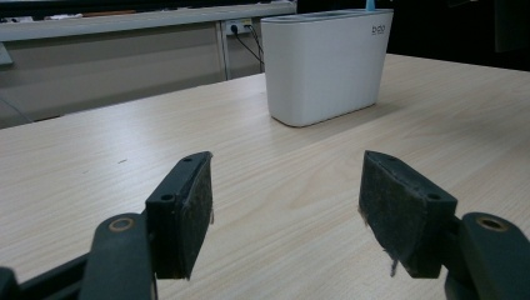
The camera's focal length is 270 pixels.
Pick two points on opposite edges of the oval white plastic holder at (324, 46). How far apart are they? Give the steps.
Actual span ≈ 14.2 cm
Edges: (265, 73), (383, 62)
Apparent span = √((383 - 265)² + (73 - 62)²) = 119 px
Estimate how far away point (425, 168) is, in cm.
22.7
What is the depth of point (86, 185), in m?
0.230
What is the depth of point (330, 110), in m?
0.312
